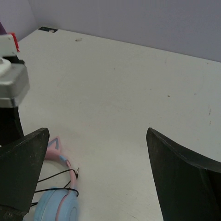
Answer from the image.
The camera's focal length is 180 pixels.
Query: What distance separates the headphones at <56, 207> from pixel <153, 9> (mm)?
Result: It's about 615 mm.
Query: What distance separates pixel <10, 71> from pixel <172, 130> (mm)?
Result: It's about 383 mm.
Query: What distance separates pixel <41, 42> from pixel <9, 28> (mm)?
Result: It's about 159 mm.
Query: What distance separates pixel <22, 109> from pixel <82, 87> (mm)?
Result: It's about 193 mm.
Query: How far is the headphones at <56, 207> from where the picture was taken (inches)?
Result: Close to 11.0 in.
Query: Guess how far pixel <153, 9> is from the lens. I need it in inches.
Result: Depth: 23.2 in.
